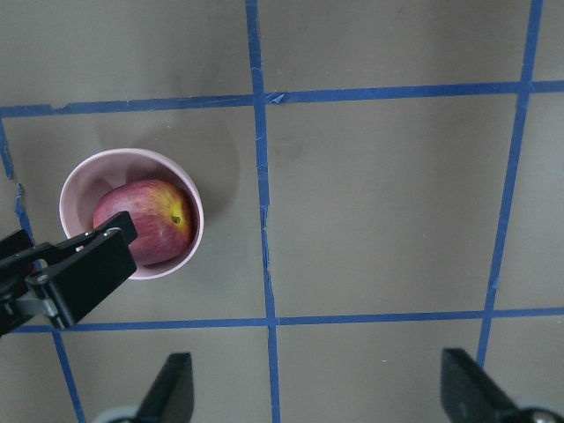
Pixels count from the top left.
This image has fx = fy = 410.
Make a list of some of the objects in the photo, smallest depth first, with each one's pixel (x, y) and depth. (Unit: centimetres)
1. red apple: [159, 211], 34.5 cm
2. pink bowl: [105, 171], 36.4 cm

